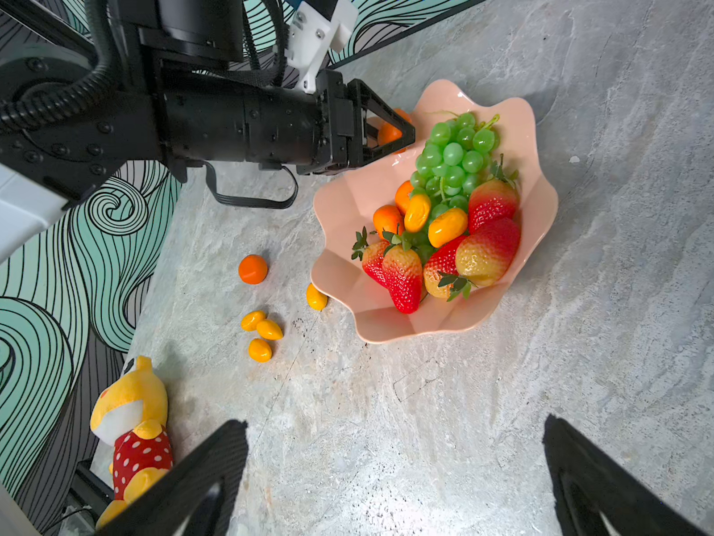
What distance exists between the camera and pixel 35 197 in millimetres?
189

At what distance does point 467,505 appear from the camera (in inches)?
9.68

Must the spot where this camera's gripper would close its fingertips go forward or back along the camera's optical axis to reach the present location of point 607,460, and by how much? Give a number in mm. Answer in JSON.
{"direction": "back", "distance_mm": 19}

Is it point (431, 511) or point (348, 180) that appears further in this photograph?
point (348, 180)

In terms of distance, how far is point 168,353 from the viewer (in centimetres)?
59.2

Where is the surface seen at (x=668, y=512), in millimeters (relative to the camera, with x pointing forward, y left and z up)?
(65, -76, -56)

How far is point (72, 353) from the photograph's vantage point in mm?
660

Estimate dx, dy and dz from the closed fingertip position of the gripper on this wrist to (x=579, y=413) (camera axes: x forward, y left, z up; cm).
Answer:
(12.1, -16.2, -5.6)

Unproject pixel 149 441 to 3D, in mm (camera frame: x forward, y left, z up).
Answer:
(469, 290, -230)

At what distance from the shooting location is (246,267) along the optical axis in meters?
0.470

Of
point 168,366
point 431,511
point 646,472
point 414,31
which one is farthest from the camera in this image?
point 168,366

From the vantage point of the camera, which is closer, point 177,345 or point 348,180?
point 348,180

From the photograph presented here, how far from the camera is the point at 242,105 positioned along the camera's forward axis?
0.228 metres

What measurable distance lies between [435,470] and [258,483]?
0.769ft

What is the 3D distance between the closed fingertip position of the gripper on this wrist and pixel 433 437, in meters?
0.216

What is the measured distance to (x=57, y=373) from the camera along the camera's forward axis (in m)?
0.646

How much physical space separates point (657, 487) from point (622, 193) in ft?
0.683

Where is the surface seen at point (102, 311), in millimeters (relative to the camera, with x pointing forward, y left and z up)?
(695, 520, -84)

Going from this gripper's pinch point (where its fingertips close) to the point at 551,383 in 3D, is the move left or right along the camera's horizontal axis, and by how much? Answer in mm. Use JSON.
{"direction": "right", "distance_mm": 150}

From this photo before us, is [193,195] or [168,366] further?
[193,195]

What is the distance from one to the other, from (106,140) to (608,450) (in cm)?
37.9

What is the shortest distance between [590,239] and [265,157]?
0.282 meters

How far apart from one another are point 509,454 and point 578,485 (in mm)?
192

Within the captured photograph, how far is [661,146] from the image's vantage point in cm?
22.6

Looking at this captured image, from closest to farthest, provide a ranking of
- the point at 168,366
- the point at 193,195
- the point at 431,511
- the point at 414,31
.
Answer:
the point at 431,511 → the point at 414,31 → the point at 168,366 → the point at 193,195

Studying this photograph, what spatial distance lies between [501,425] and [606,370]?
0.303ft

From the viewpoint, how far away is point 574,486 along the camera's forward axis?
0.079 meters
